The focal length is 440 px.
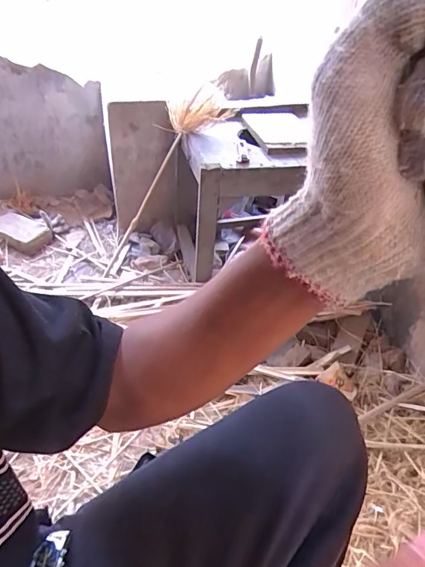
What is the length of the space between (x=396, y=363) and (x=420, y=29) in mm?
1131

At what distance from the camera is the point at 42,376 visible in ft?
0.951

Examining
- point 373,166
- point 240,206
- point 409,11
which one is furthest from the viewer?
point 240,206

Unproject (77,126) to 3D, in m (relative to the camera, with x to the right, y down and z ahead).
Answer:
(-0.573, -0.666, 1.876)

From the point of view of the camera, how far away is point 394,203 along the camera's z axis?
6.68 inches

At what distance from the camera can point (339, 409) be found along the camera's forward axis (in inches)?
15.57

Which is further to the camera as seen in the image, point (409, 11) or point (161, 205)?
point (161, 205)

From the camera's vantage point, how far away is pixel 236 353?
259mm

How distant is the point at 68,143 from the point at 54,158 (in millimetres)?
90

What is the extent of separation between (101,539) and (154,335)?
0.210 meters

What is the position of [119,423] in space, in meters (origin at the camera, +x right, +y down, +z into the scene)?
(-0.072, 0.109, 0.343)

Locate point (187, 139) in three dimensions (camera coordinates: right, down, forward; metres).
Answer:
(-0.074, -0.432, 1.327)

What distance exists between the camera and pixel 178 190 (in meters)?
1.551

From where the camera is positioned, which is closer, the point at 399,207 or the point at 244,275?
the point at 399,207

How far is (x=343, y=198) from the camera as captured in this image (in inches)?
6.61

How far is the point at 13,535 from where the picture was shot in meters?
0.355

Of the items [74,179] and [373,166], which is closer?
[373,166]

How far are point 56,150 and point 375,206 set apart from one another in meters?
1.960

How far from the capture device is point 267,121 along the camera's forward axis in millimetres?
1421

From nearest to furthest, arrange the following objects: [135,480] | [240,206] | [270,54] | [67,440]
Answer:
[67,440] < [135,480] < [240,206] < [270,54]

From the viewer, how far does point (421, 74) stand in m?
0.148

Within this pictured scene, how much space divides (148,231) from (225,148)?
53.7 cm

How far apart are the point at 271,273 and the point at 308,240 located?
0.034 meters
